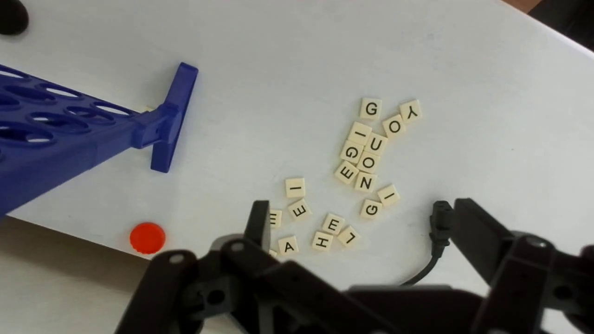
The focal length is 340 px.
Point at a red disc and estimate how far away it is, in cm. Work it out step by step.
Position in the image: (148, 238)
Endpoints: (128, 238), (165, 238)
Size in pixels = 165 - 128 = 37 px
True size ≈ 3.5 cm
Depth = focal length * true size / size in pixels = 340 * 3.5 / 37 = 32.2 cm
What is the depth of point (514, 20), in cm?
30.6
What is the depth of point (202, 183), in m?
0.33
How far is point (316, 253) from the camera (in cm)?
35.7
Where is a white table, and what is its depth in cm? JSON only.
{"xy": [510, 93], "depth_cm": 32.4}
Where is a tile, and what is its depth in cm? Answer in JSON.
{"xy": [288, 246], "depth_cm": 35.0}
